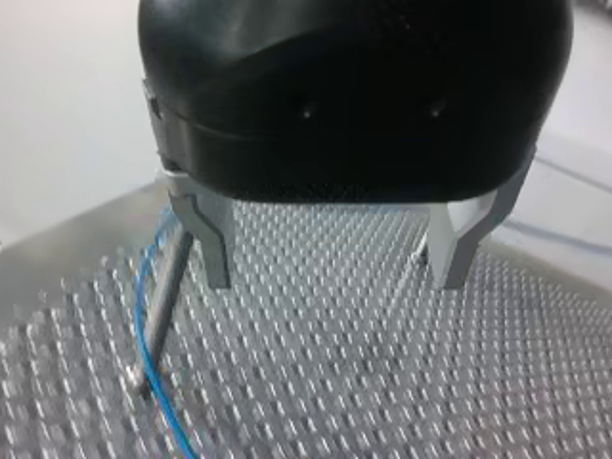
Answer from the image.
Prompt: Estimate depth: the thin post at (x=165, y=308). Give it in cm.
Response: 29.0cm

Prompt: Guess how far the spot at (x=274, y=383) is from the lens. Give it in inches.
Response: 13.7in

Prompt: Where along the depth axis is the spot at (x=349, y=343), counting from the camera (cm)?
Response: 41.3cm

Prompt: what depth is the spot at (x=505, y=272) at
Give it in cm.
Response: 63.5cm

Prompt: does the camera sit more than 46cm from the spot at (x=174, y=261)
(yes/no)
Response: No

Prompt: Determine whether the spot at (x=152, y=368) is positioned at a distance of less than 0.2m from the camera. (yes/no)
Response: No

